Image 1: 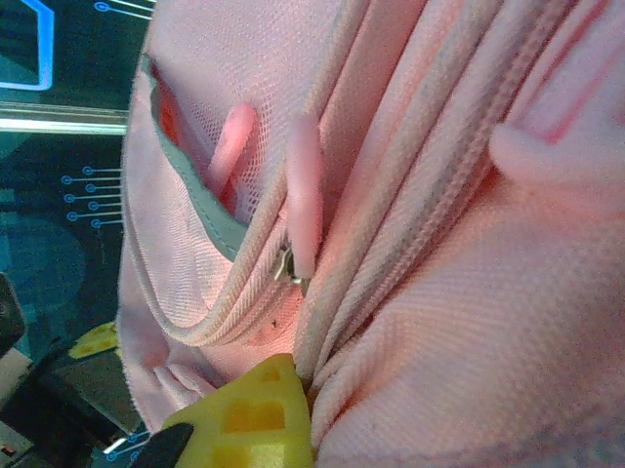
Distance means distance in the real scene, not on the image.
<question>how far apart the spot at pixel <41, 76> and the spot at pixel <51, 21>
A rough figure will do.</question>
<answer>149 mm</answer>
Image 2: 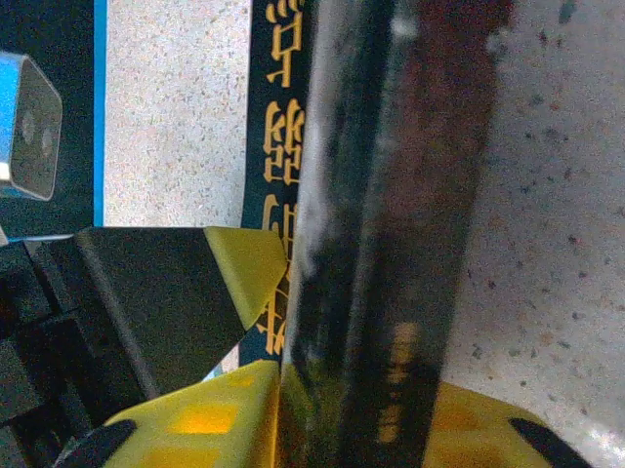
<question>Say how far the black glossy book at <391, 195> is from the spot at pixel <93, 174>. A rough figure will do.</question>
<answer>529 mm</answer>
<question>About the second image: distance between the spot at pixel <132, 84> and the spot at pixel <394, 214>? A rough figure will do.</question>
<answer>337 mm</answer>
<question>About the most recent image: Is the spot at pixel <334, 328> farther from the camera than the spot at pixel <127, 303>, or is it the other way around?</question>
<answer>The spot at pixel <127, 303></answer>
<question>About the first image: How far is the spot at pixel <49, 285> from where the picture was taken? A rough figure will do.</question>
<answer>706 mm</answer>
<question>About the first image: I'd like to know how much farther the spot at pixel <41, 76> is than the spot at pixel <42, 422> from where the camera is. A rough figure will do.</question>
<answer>432 mm</answer>
